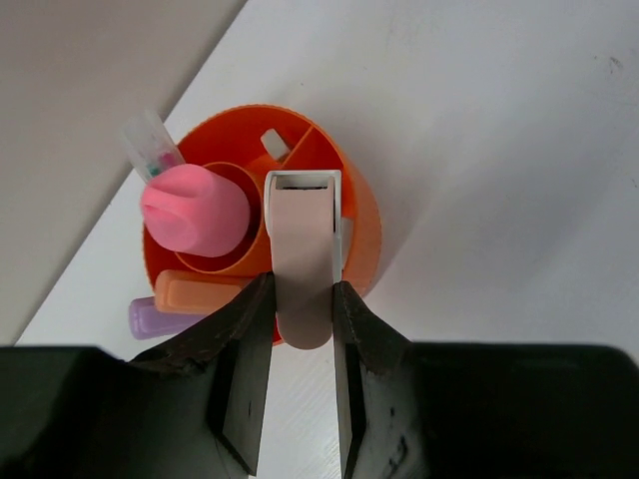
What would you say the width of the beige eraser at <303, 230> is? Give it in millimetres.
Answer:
26mm
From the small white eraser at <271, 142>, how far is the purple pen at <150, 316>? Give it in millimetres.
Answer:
124mm
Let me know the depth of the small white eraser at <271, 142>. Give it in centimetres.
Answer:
24.3cm
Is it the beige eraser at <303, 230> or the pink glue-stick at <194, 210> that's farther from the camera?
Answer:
The pink glue-stick
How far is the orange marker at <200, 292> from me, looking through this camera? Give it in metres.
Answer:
0.212m
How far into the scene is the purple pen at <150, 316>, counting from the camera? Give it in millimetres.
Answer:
216mm
